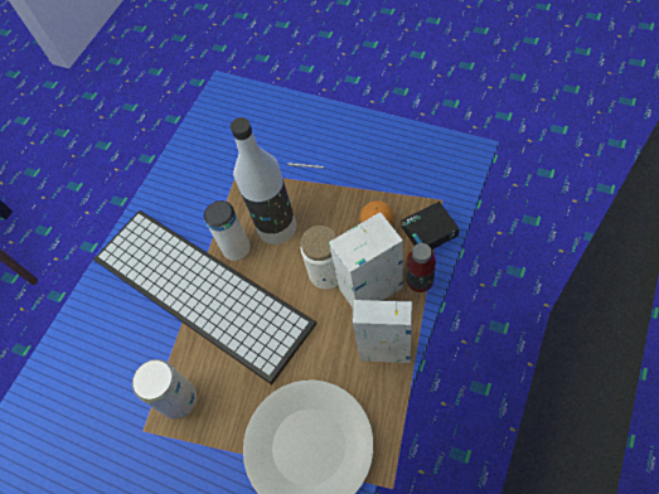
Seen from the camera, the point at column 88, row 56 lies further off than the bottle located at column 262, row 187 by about 59 inches.
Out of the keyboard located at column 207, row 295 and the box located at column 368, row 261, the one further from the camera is the keyboard.
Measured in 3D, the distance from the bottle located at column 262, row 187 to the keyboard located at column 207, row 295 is 9 inches.
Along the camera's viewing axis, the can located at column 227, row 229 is 41 inches out.
